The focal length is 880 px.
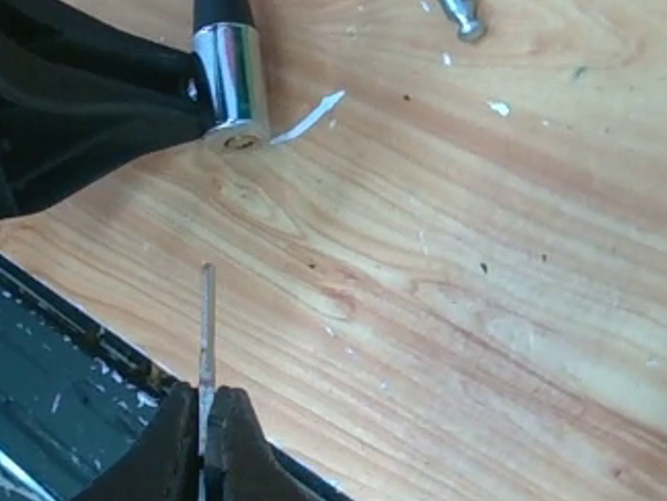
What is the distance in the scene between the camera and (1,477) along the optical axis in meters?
0.38

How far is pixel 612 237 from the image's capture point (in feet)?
0.88

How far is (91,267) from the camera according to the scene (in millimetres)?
368

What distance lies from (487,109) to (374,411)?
105 mm

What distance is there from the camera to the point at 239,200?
33.4 centimetres

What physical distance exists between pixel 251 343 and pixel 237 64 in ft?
0.33

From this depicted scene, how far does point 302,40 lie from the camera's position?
1.080ft

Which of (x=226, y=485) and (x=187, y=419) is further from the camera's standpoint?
(x=187, y=419)

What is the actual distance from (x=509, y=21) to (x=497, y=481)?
0.14 meters

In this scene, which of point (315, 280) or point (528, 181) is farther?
point (315, 280)

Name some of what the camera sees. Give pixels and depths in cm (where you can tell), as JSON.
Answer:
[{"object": "barrel", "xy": [230, 85], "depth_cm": 30.2}, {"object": "thin metal key", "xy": [208, 341]}]

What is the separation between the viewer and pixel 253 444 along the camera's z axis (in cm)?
11.3

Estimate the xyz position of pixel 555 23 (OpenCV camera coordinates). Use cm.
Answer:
(6.8, -7.0, 28.4)

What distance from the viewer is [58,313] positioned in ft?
1.23

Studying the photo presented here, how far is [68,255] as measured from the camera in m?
0.38

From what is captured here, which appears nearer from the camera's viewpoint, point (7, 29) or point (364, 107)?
point (7, 29)

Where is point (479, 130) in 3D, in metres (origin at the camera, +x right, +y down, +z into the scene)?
(0.046, -0.038, 0.292)

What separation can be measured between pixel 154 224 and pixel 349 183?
0.291ft
